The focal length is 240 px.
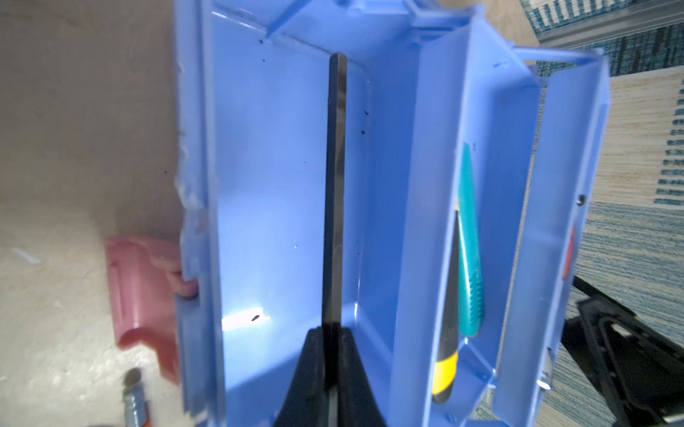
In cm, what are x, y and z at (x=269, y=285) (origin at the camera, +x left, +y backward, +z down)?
(4.1, -16.3, 5.0)

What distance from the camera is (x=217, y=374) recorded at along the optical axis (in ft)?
0.25

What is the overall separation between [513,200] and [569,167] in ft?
0.17

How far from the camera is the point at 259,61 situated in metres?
0.14

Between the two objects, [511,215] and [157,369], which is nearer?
[157,369]

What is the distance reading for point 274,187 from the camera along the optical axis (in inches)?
6.07

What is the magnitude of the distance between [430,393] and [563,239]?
0.372ft

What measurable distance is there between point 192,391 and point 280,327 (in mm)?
105

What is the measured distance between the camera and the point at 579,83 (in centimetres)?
13.1

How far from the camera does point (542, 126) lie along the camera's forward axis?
146mm

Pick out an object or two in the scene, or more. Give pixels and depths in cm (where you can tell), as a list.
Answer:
- pink latch [143, 295]
- black hex key [337, 185]: 8.5 cm

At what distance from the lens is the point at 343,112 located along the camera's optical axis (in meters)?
0.09

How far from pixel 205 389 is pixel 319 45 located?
171 millimetres

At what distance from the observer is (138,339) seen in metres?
0.11

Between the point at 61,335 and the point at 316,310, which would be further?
the point at 316,310

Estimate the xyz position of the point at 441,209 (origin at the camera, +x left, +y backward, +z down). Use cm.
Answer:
(-5.1, -10.8, 0.1)

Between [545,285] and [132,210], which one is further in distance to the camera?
[545,285]

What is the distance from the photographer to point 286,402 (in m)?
0.06
